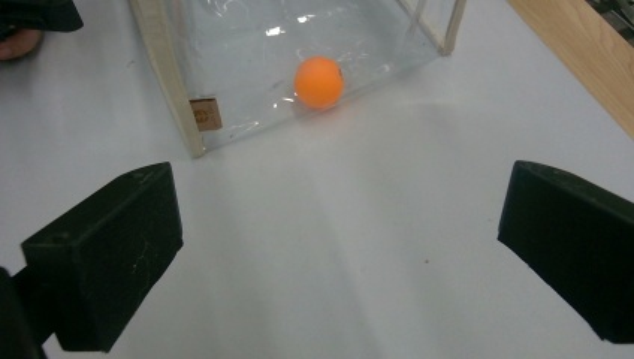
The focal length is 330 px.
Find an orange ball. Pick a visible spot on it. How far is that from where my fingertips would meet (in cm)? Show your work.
Where the fingertips would meet: at (341, 204), depth ≈ 11.2 cm
Orange ball: at (317, 77), depth ≈ 24.4 cm
Ahead = object depth - fingertip depth = 24.4 - 11.2 = 13.2 cm
Right of the fingertips ≈ -0.7 cm
Down from the fingertips ≈ -8.6 cm
Straight-line distance = √(ahead² + right² + down²) = √(13.2² + (-0.7)² + (-8.6)²) = 15.8 cm
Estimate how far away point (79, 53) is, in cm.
30.2
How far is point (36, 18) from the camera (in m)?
0.215
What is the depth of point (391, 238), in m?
0.236
